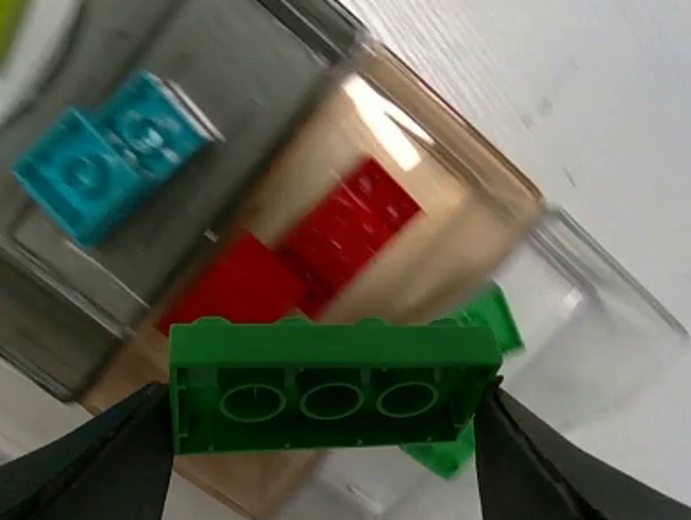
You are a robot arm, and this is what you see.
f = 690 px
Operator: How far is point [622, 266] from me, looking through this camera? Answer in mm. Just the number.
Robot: 312
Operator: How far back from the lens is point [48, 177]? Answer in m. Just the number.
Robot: 0.243
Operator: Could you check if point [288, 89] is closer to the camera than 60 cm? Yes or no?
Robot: Yes.
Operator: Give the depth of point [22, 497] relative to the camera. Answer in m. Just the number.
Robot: 0.083
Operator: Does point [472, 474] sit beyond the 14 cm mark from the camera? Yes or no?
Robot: Yes.
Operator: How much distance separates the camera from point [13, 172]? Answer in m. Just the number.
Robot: 0.238
